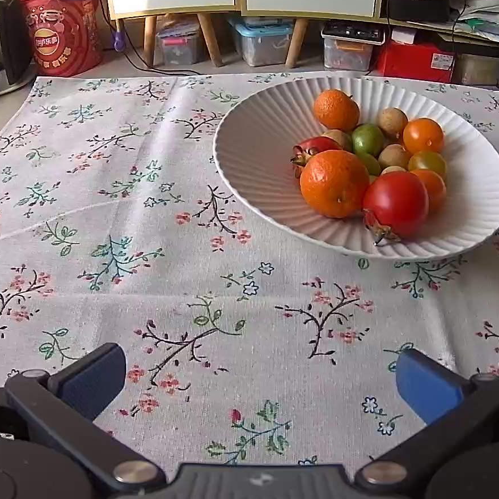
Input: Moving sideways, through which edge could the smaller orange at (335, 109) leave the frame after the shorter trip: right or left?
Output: right
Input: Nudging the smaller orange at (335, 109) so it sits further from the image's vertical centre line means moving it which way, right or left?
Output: right
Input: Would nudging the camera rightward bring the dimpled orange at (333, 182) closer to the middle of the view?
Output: yes
